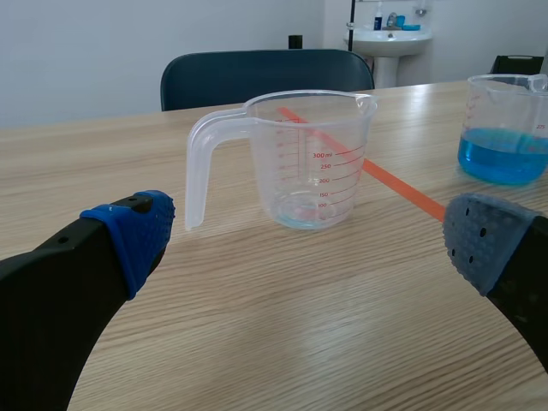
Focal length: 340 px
the surface at (278,262) vs the surface at (88,146) nearer:
surface at (278,262)
the surface at (88,146) / the surface at (332,369) distance (m):
0.410
depth of the surface at (472,44) (m):
2.131
the surface at (407,163) distance to camera (m):
0.359
d(the surface at (278,262), the surface at (407,163)) (m):
0.212
the surface at (505,59) distance from viewpoint (m):
2.011
